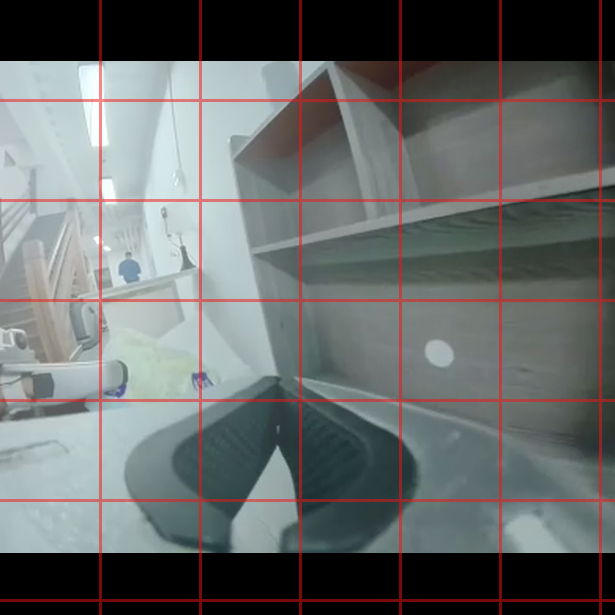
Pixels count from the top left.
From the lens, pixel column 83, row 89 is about 79 centimeters away.
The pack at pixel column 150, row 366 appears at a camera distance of 18 centimeters.
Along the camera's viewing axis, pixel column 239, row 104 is 57 centimeters out.
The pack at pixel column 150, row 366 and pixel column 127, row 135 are 326 centimeters apart.
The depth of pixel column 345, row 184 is 40 centimeters.
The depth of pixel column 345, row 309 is 51 centimeters.
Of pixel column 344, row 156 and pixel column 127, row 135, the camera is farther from pixel column 127, row 135.
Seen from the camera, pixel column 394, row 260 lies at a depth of 38 centimeters.
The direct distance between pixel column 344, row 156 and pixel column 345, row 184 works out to 5 centimeters.
